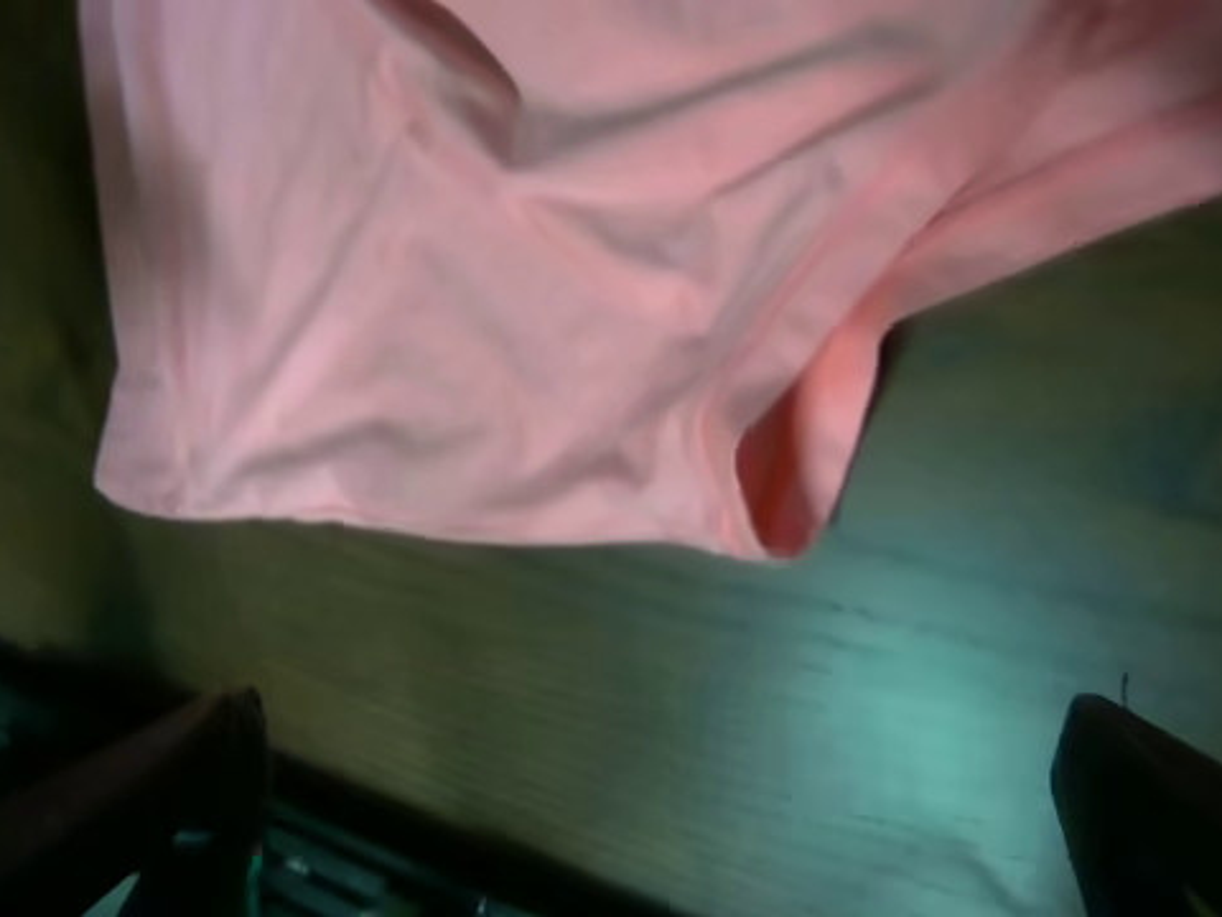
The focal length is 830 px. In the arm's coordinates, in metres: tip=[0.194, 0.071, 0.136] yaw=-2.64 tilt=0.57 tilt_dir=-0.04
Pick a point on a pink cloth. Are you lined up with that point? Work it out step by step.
Pink cloth: pixel (530, 240)
Where the gripper would land: (931, 514)
Error right in the image ≈ -0.133 m
Error up in the image ≈ 0.080 m
Image right, in the arm's axes = (cos(yaw), sin(yaw)) = (cos(-2.64), sin(-2.64)) = (-0.877, -0.481)
Image up, in the arm's axes = (-sin(yaw), cos(yaw)) = (0.481, -0.877)
Move = error right × image right + error up × image up = -0.133 × (-0.877, -0.481) + 0.080 × (0.481, -0.877) = (0.155, -0.006) m
Target = tip + move = (0.194, 0.071) + (0.155, -0.006) = (0.349, 0.065) m
Distance to move = √(0.155² + (-0.006)²) = 0.155 m
Lined up (within 0.02 m)? 0.155 ≥ 0.02, so no
